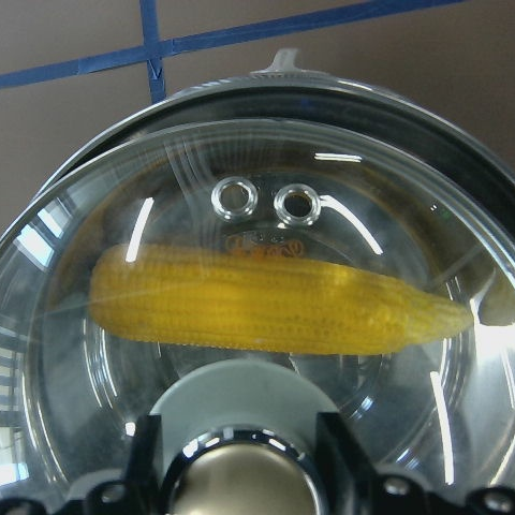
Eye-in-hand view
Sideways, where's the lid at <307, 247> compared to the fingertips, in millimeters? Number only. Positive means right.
39
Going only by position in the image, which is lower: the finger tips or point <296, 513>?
point <296, 513>
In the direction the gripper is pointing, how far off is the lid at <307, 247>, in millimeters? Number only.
86
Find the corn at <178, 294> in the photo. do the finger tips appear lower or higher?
lower
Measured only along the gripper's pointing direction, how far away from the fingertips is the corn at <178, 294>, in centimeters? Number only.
7.2
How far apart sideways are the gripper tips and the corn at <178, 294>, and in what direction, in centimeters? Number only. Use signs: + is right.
-2.3
